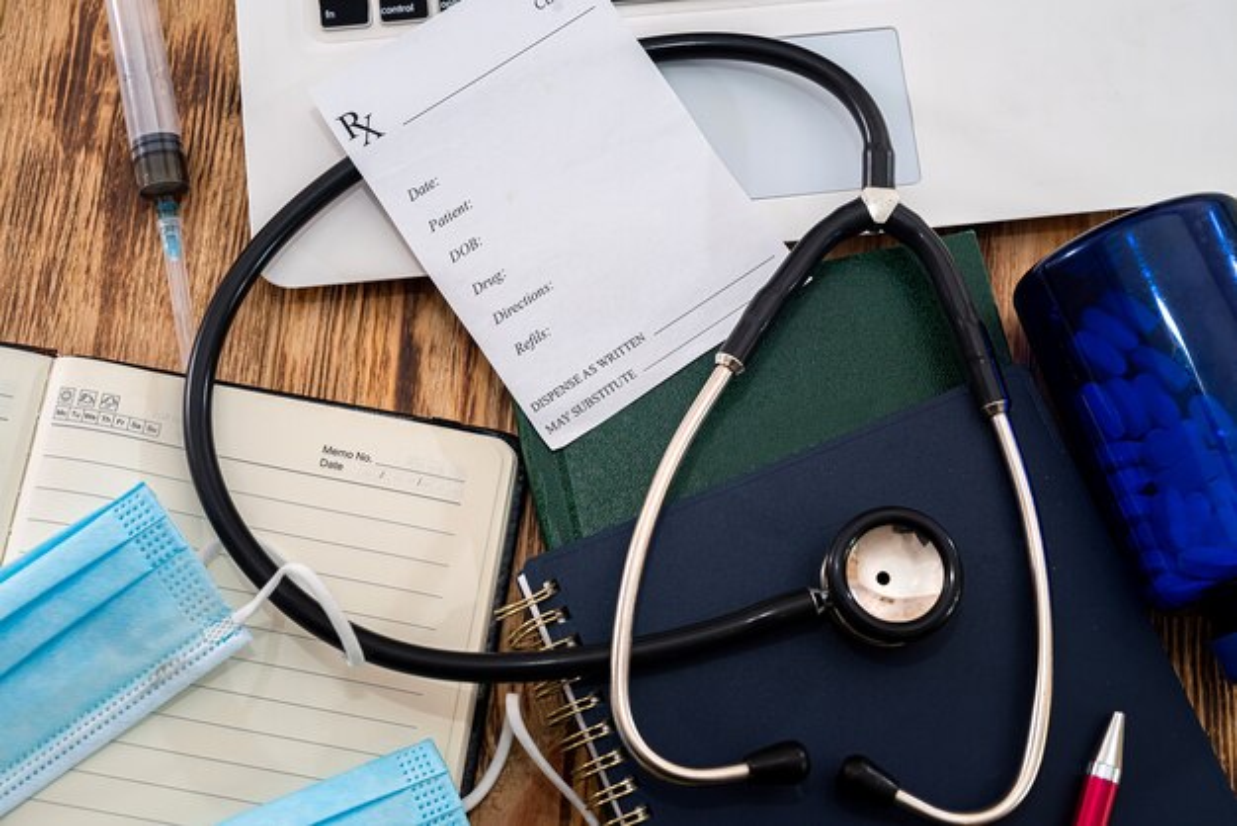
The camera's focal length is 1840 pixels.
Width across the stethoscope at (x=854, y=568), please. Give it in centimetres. 26.3 centimeters
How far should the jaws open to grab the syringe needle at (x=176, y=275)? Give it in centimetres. 0.7 centimeters
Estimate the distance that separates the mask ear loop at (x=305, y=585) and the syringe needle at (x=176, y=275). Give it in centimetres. 11.9 centimeters
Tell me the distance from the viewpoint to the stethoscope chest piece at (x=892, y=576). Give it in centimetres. 55.8 centimeters
